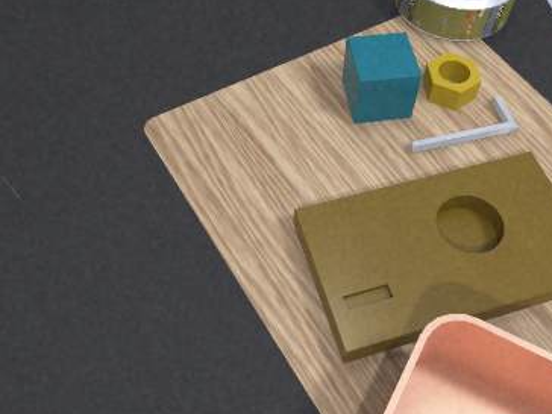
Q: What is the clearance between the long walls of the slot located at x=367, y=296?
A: 8 millimetres
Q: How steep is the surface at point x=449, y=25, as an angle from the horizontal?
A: 90°
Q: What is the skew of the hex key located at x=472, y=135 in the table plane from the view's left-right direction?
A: 14°
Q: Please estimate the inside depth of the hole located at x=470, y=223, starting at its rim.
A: 13 millimetres
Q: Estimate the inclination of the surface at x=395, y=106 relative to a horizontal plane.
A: 90°
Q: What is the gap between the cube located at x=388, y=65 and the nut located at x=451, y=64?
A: 15 millimetres
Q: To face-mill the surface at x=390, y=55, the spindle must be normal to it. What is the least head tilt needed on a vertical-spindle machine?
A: 0°
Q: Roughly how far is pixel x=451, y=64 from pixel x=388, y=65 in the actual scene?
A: 61 millimetres
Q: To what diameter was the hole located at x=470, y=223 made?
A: 37 millimetres
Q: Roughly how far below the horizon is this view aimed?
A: 57°
